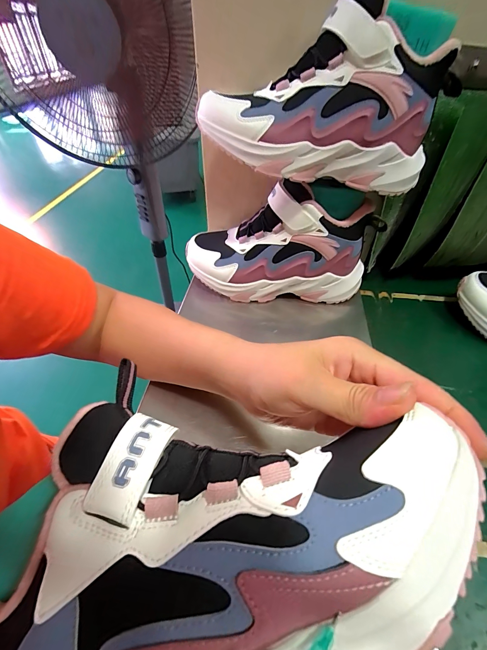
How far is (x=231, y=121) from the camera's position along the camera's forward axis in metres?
0.279

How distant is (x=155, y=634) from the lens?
0.329ft

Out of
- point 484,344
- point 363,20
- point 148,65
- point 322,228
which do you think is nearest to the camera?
point 363,20

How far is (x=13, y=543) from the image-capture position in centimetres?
12.8

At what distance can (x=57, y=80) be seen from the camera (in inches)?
24.07

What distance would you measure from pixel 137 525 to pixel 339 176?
32.0 centimetres

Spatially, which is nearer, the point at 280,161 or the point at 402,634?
the point at 402,634

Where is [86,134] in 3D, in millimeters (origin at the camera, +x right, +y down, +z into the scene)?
(-356, -431, 693)

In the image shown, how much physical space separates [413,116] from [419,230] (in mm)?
166

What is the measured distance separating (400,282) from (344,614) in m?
0.469

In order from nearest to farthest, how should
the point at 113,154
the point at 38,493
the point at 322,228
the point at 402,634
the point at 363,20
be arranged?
1. the point at 402,634
2. the point at 38,493
3. the point at 363,20
4. the point at 322,228
5. the point at 113,154

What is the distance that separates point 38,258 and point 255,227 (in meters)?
0.225

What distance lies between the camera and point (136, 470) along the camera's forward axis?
124 mm

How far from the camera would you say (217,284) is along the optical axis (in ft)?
1.262

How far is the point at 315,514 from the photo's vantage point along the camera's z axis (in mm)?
109

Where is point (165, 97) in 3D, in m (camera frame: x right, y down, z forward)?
(-0.169, -0.496, 0.669)

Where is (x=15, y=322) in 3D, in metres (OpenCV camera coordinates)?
(-0.169, -0.002, 0.222)

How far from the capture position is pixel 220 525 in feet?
0.365

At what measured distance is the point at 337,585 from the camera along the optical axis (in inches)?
3.91

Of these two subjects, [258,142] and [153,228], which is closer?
[258,142]

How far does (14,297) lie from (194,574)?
0.703ft

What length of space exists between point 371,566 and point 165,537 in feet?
0.247

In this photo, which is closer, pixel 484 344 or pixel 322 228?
pixel 322 228
